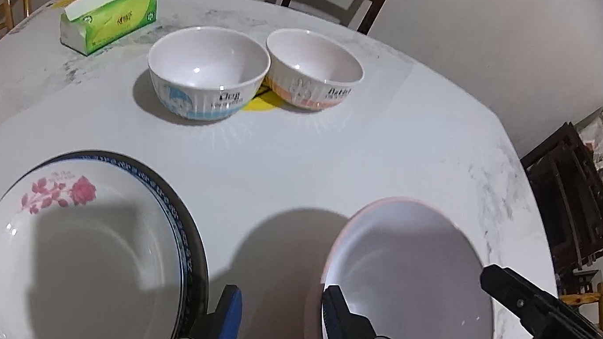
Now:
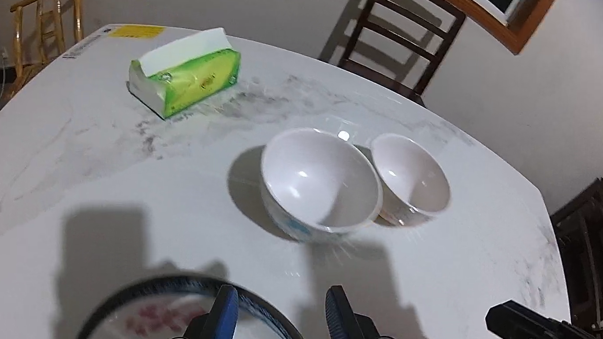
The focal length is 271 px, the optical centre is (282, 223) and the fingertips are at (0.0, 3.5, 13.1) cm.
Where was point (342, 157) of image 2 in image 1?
[231, 45]
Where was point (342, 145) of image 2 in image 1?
[231, 34]
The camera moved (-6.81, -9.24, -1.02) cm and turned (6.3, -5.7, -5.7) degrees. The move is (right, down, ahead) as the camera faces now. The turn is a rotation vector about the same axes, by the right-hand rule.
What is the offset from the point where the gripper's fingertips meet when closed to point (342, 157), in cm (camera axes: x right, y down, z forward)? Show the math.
Same point in image 1: (231, 45)
Lens distortion: too large to triangulate
Estimated depth ≈ 27.3 cm
Right of the camera ≈ 6.2 cm
Down from the camera ≈ -6.9 cm
From the fingertips = (right, down, depth) - fingertips = (6.2, -6.9, 27.3) - (0.0, 3.5, 13.1) = (6.2, -10.4, 14.2) cm
Is that point where the fingertips would close? no
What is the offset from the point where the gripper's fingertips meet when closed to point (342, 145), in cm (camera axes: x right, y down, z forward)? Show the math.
Same point in image 1: (231, 34)
Lens distortion: too large to triangulate
Estimated depth ≈ 26.7 cm
Right of the camera ≈ 6.2 cm
Down from the camera ≈ -8.1 cm
From the fingertips = (right, down, depth) - fingertips = (6.2, -8.1, 26.7) - (0.0, 3.5, 13.1) = (6.2, -11.6, 13.6) cm
Is that point where the fingertips would close? no
